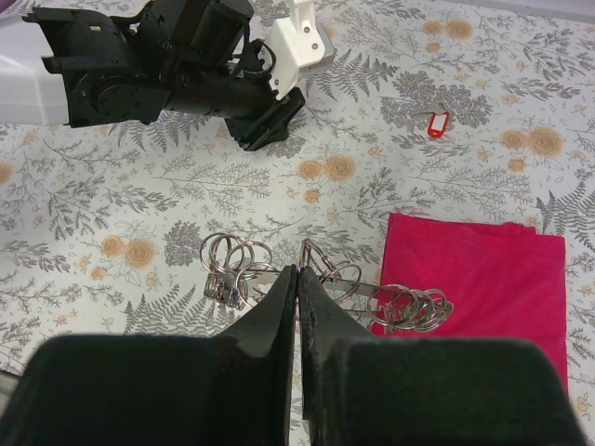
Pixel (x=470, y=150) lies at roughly 19 inches from the camera.
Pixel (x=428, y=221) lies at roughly 18 inches from the camera.
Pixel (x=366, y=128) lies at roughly 20 inches from the camera.
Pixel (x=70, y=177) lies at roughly 20 inches from the camera.
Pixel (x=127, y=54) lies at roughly 11 inches from the camera.
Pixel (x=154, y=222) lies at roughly 19 inches from the camera.
